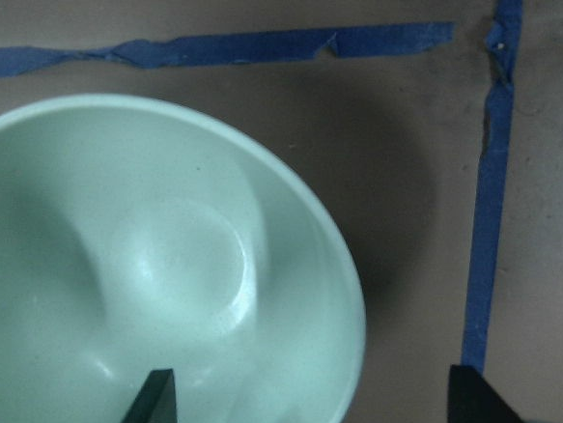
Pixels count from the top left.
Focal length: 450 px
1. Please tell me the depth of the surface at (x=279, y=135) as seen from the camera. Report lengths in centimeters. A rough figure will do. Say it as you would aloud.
sixteen centimetres
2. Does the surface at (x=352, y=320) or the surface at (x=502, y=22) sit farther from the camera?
the surface at (x=502, y=22)
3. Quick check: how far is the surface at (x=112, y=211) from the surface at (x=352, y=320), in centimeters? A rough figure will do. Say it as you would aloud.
ten centimetres
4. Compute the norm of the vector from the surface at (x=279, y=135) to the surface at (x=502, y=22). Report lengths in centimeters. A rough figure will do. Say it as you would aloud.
eight centimetres
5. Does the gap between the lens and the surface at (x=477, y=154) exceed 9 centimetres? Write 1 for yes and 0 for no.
1
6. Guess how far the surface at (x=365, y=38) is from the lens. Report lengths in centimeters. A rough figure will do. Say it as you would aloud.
fifteen centimetres
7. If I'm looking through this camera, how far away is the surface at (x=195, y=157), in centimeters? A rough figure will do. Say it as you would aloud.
fifteen centimetres
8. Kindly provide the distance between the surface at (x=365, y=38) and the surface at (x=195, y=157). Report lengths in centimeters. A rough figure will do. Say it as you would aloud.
seven centimetres
